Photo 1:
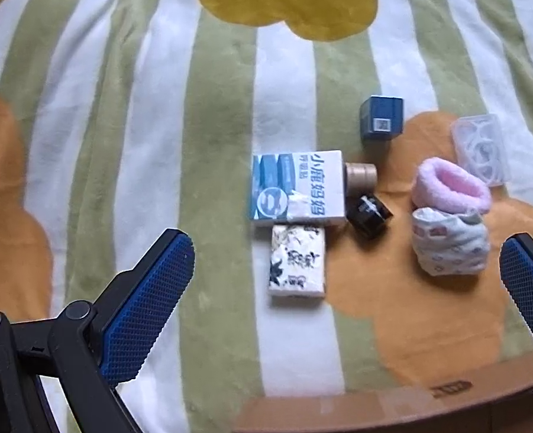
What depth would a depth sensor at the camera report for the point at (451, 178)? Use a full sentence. Seen from the camera, the point at (451, 178) lies at a depth of 30.8 cm.
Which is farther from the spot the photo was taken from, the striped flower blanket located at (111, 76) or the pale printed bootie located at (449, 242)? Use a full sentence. In terms of distance to the camera, between the striped flower blanket located at (111, 76) and the pale printed bootie located at (449, 242) the larger belongs to the striped flower blanket.
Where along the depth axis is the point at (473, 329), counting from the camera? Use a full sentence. The point at (473, 329) appears at a camera distance of 29.9 cm.
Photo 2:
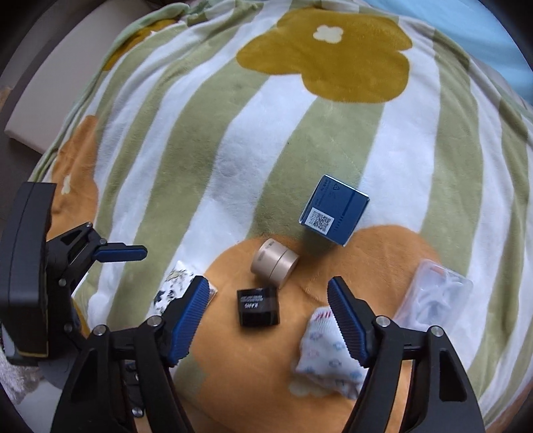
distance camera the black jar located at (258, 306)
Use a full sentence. The camera sees the black jar located at (258, 306) at a depth of 14.9 cm.
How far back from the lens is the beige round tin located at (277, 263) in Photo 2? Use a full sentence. The estimated depth of the beige round tin located at (277, 263) in Photo 2 from the camera is 15.5 cm.
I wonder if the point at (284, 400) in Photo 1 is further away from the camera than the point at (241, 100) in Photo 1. No
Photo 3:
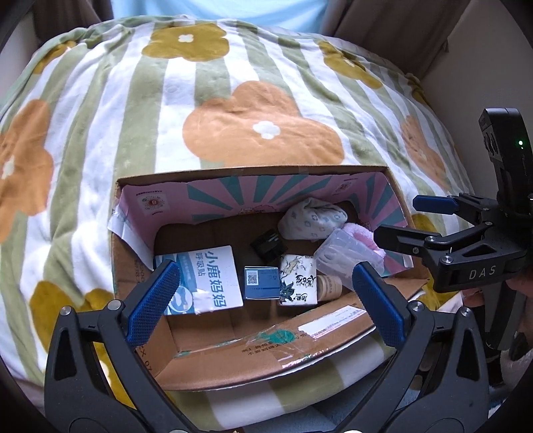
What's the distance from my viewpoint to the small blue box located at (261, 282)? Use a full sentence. The small blue box located at (261, 282) is at a depth of 20.6 cm.
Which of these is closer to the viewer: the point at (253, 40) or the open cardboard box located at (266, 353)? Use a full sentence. Comparing how far the point at (253, 40) and the open cardboard box located at (266, 353) are from the camera, the nearer is the open cardboard box located at (266, 353).
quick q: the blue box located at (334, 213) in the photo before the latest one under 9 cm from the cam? No
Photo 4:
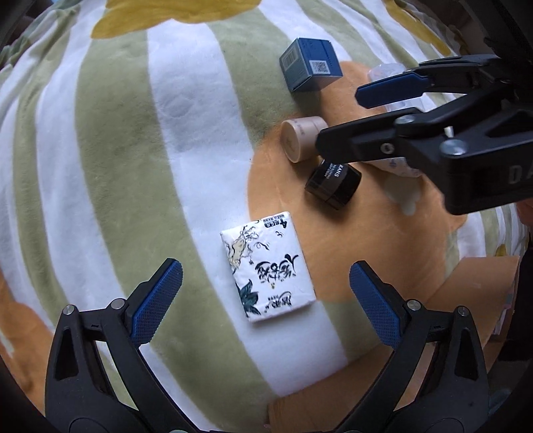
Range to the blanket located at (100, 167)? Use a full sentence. The blanket located at (100, 167) appears at a camera distance of 11.6 cm.
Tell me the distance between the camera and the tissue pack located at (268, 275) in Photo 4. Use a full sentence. The tissue pack located at (268, 275) in Photo 4 lies at roughly 11.9 cm from the camera.
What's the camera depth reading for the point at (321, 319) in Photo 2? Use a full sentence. The camera is separated from the point at (321, 319) in Photo 2 by 13.7 cm.
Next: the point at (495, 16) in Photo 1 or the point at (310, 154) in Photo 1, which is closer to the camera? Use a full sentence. Between the point at (495, 16) in Photo 1 and the point at (310, 154) in Photo 1, the one closer to the camera is the point at (310, 154) in Photo 1.
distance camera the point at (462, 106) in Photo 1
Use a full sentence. Seen from the camera, the point at (462, 106) in Photo 1 lies at a depth of 36.0 cm.
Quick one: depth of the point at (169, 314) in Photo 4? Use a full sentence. From where the picture was taken, the point at (169, 314) in Photo 4 is about 12.1 cm away.
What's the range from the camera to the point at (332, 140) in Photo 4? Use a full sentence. Along the camera's viewing axis, the point at (332, 140) in Photo 4 is 8.9 cm out.
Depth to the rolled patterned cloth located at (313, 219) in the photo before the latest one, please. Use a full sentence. The camera sees the rolled patterned cloth located at (313, 219) in the photo before the latest one at a depth of 23.2 cm.
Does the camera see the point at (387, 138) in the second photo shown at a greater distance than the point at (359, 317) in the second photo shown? Yes
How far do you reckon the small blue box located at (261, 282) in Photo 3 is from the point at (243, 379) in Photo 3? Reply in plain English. Straight-line distance, the small blue box located at (261, 282) in Photo 3 to the point at (243, 379) in Photo 3: 11.0 cm.
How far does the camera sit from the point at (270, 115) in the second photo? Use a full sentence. The point at (270, 115) in the second photo has a depth from the camera of 18.5 cm.
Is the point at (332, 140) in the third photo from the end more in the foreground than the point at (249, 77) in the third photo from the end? Yes
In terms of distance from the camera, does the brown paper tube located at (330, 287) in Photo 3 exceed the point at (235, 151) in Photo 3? No
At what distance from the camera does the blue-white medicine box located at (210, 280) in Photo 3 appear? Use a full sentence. The depth at the blue-white medicine box located at (210, 280) in Photo 3 is 19.2 cm.
